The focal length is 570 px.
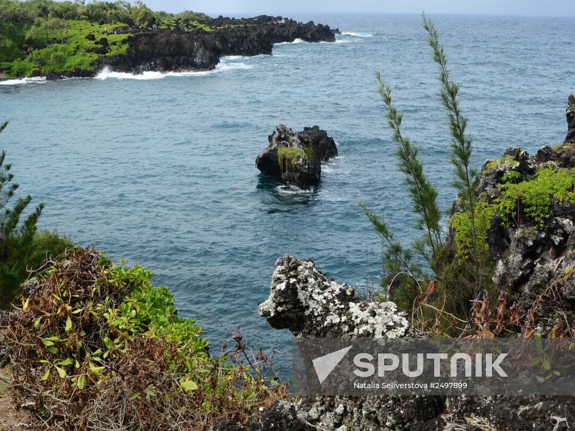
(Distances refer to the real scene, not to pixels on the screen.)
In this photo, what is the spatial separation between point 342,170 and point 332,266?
50.6ft

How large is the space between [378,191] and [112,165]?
22185mm

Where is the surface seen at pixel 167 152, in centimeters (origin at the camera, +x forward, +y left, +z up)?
(4926, 1041, 550)

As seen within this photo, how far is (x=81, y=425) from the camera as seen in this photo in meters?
6.48

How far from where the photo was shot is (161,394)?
253 inches

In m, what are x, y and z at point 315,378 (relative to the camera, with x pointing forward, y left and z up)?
(5.72, -0.28, -1.62)

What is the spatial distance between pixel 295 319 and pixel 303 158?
31.7 meters

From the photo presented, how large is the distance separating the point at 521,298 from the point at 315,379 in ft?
7.55

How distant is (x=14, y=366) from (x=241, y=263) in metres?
20.4

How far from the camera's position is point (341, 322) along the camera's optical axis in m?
6.02

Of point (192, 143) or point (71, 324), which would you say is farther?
point (192, 143)

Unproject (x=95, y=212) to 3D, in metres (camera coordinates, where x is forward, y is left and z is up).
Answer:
(35.16, 11.95, 0.21)

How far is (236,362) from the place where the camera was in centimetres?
719

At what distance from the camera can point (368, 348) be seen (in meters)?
5.53

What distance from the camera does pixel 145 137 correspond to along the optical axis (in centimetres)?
5377

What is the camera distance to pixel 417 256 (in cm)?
2517

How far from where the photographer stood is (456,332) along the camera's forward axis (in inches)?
244

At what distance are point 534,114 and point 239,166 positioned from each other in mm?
32536

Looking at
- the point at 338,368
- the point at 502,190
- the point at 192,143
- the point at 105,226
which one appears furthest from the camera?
the point at 192,143

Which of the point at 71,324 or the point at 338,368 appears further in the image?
the point at 71,324

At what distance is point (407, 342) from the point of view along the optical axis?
5.42 metres

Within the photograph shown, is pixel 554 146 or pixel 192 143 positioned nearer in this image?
pixel 554 146

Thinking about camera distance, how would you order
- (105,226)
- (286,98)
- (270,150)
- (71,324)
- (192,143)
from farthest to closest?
(286,98), (192,143), (270,150), (105,226), (71,324)
